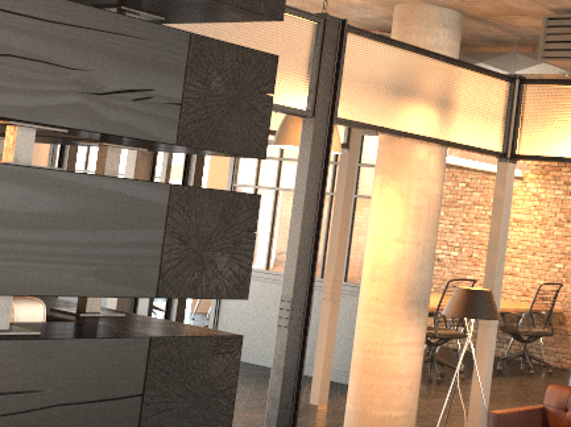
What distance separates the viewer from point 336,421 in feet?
28.3

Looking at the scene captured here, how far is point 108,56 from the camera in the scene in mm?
2793

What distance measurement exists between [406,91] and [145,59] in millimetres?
4617

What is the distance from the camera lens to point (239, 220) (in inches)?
122

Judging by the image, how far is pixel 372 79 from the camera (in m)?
7.10

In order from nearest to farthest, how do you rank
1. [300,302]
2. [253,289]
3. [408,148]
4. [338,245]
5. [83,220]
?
[83,220], [300,302], [408,148], [338,245], [253,289]

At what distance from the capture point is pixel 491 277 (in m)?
8.09

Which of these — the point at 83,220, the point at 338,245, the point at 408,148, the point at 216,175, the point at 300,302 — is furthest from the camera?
the point at 216,175

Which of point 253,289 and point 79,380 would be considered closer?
point 79,380

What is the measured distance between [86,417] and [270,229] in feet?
28.4

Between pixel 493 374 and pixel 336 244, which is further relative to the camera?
pixel 493 374

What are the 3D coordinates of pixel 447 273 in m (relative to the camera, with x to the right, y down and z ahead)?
(2.11, 0.80, 14.52)

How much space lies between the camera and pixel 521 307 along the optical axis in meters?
12.7

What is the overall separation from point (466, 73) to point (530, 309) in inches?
206

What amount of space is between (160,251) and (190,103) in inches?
15.0

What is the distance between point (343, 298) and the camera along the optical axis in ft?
35.1

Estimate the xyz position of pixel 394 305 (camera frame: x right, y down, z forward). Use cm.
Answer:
(76, 64, 771)

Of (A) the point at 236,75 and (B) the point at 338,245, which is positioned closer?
(A) the point at 236,75

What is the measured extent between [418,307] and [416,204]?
2.38 feet

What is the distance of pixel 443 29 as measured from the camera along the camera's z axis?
772cm

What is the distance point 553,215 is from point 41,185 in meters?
11.3

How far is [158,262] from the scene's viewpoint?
9.63 ft

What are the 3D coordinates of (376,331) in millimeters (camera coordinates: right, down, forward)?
(632, 820, 7743)
